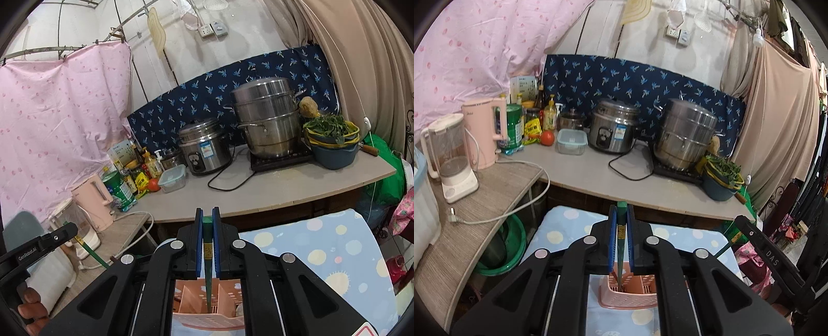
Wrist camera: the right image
distance from the rice cooker seen at <614, 129> to the pink perforated utensil basket seen at <628, 301>? Answer: approx. 27 in
Give me the depth of the steel steamer pot seen at <685, 137>. Answer: approx. 26 in
Could you tell me the width of the rice cooker seen at <614, 129>? Answer: approx. 9 in
Which one is more in the foreground, the pink perforated utensil basket seen at <628, 301> or the green basin seen at <509, 248>? Answer: the pink perforated utensil basket
Give the 3D distance separating the green basin seen at <509, 248> and the blue dotted tablecloth seen at <561, 230>. Answer: approx. 14 in
